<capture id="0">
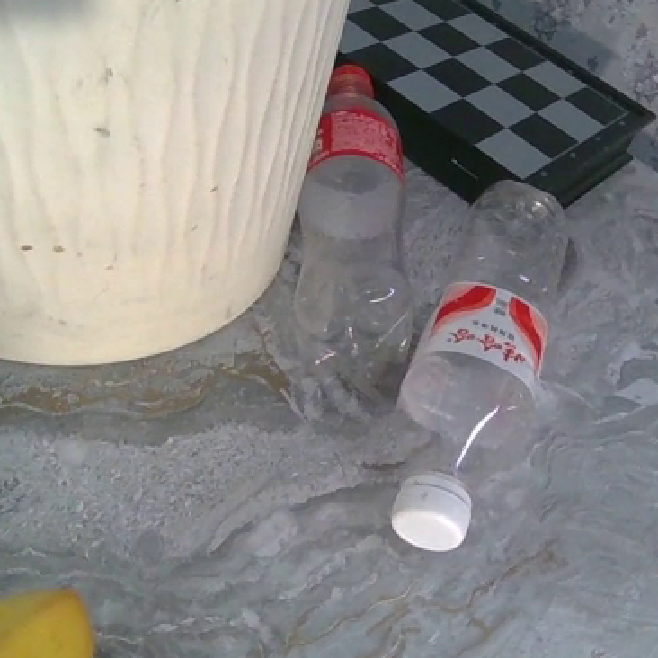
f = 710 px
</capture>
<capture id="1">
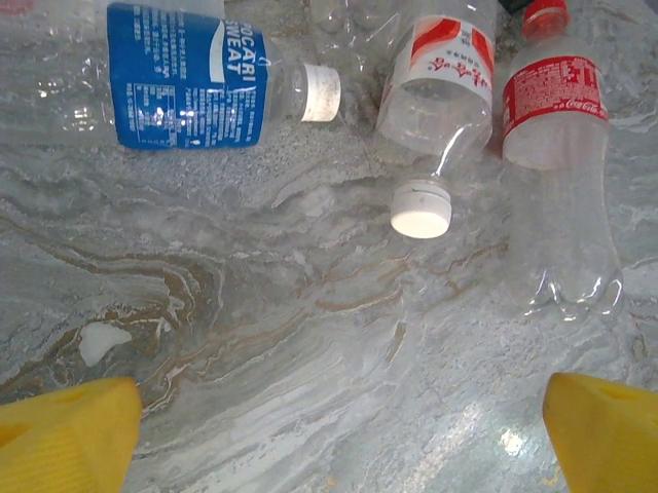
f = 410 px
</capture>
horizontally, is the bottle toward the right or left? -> Right
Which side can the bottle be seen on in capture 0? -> Right
